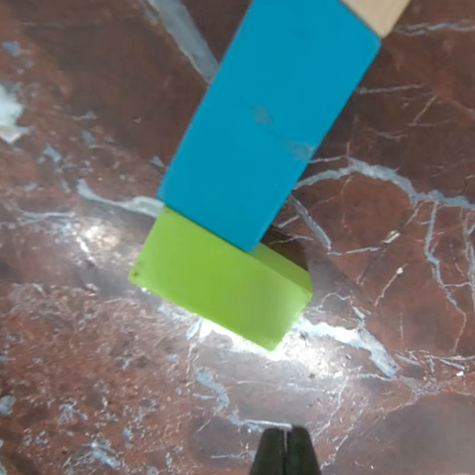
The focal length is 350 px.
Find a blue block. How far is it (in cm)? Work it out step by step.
Location: (300, 54)
Opposite edges: (217, 74), (324, 135)
Size in pixels = √((324 − 217)² + (135 − 74)²) = 123 px
True size ≈ 2.9 cm
Distance = focal length × true size / size in pixels = 350 × 2.9 / 123 = 8.3 cm
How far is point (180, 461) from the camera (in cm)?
14.5
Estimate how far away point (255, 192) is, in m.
0.092
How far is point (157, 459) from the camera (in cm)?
14.3
